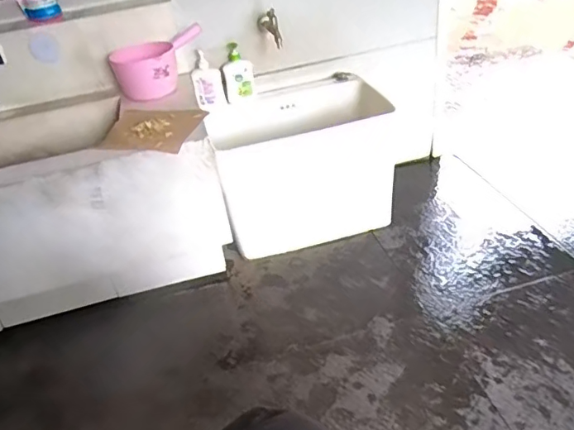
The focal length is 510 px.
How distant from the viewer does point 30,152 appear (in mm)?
1434

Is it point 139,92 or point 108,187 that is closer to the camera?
point 108,187

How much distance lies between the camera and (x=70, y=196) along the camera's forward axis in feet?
3.642

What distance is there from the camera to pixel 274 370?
1321mm

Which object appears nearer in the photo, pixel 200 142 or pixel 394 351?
pixel 200 142

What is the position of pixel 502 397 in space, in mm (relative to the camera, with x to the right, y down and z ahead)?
(494, 418, 1161)

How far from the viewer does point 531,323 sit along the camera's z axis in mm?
1348

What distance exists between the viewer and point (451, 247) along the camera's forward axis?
1.649 metres

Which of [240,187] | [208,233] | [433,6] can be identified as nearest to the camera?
[208,233]

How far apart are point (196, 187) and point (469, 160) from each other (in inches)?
54.17

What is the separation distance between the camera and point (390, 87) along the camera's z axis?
5.987 ft

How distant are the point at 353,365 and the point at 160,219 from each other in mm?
611

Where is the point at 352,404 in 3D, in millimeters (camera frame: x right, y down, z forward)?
(155, 448, 1196)

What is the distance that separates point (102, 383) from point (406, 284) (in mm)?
914

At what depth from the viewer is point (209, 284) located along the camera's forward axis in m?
1.601

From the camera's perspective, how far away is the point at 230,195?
1.558m

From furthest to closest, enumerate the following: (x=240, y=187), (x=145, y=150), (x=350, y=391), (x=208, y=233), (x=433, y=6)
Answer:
(x=433, y=6) → (x=240, y=187) → (x=208, y=233) → (x=350, y=391) → (x=145, y=150)

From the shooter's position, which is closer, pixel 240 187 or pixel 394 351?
pixel 394 351

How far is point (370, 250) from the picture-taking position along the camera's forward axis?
1.665 meters

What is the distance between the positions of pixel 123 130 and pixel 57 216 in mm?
257

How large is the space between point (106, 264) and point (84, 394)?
401 mm

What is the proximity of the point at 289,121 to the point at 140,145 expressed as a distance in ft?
2.373

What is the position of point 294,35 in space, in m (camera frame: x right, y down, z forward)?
(0.024, -0.603, 1.697)
